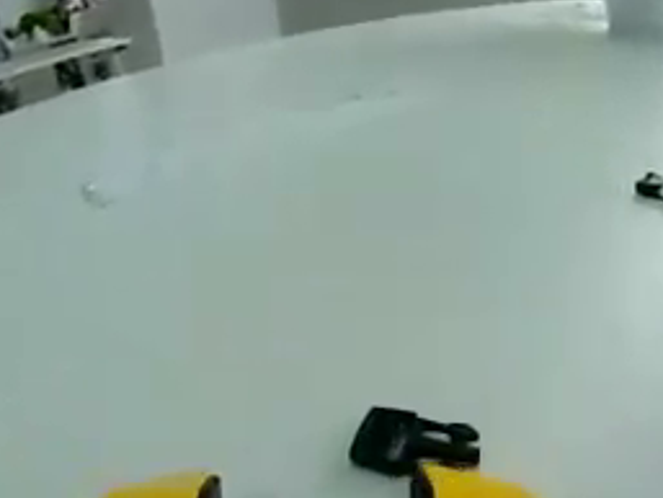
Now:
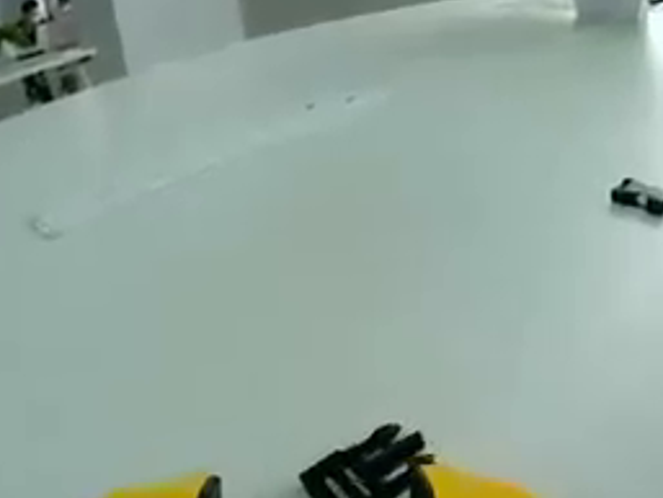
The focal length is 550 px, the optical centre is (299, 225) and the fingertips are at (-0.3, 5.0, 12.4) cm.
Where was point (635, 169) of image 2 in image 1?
[658, 166]
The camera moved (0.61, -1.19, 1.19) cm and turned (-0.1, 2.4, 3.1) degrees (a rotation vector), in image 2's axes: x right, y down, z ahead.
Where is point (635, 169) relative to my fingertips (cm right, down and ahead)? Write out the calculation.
Same point in image 1: (658, 166)
Lens distortion: too large to triangulate
Depth: about 26.9 cm
Right of the camera: about 19.1 cm
Down from the camera: about -3.2 cm
Offset = (right, down, depth) - fingertips = (19.1, -3.2, 26.9) - (-0.3, 5.0, 12.4) = (19.4, -8.2, 14.5) cm
Between the fingers? no
